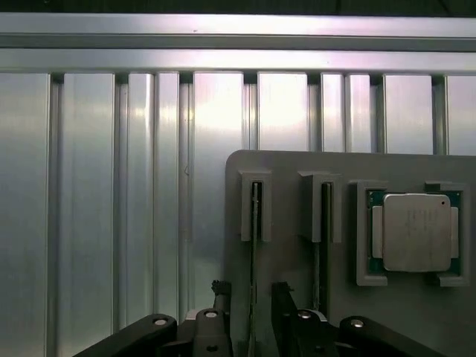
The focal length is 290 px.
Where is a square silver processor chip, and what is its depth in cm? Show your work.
Position in the image: (417, 219)
Edges: (417, 194), (417, 271)
Size in the image = 271 - 194 = 77 px
True size ≈ 4.2 cm
Distance = focal length * true size / size in the image = 290 * 4.2 / 77 = 15.8 cm
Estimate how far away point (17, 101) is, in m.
0.176
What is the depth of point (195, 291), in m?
0.173
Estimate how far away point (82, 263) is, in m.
0.173
